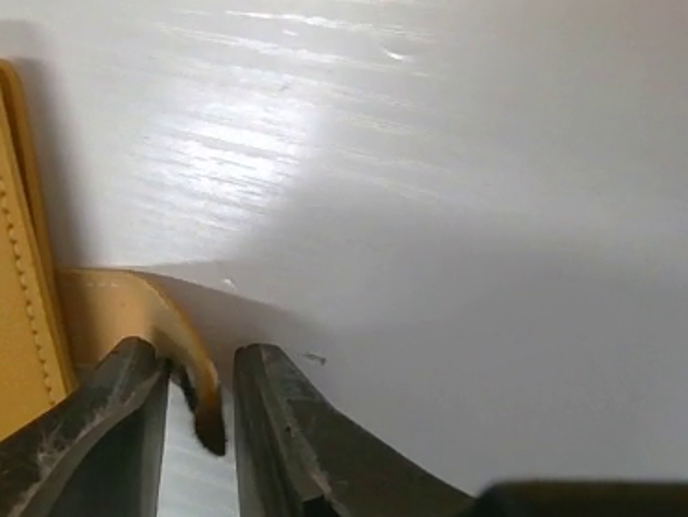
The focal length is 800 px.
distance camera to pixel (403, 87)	13 cm
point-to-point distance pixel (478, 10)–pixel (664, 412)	7 cm
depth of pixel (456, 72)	13 cm
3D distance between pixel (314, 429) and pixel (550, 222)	6 cm
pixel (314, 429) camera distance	10 cm
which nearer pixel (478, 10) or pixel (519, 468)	pixel (478, 10)
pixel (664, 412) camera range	14 cm
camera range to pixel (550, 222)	13 cm
